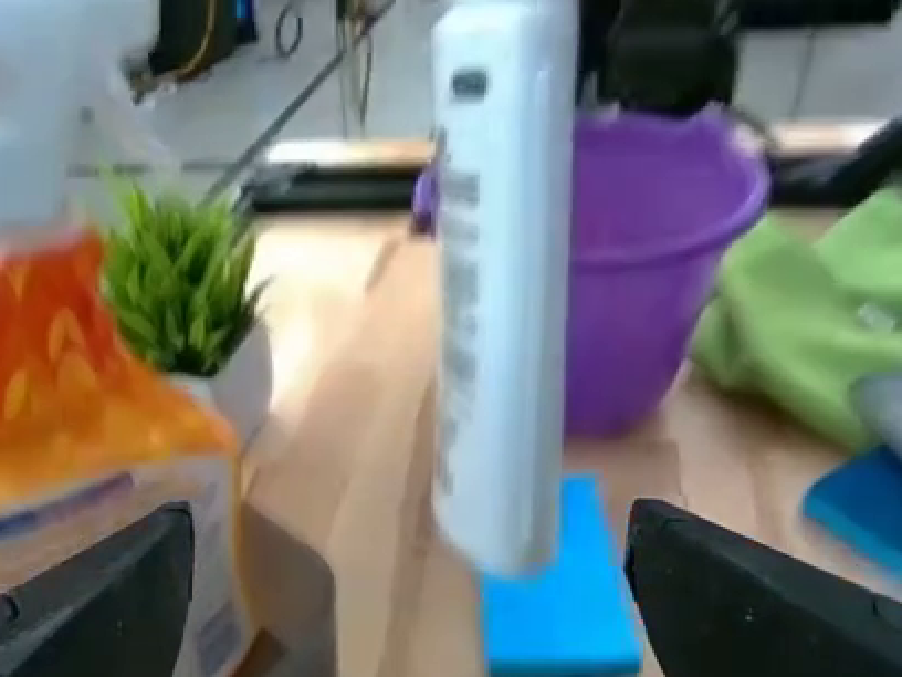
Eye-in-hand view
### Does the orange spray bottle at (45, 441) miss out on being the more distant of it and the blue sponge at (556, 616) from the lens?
Yes

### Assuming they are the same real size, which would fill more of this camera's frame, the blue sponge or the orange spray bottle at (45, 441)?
The orange spray bottle

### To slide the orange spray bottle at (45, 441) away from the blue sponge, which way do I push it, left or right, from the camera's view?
Left

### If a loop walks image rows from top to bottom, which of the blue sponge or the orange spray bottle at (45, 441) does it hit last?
The blue sponge

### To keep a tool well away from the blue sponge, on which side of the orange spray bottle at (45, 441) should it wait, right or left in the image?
Left

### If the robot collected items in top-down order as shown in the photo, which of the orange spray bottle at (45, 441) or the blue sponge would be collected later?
The blue sponge

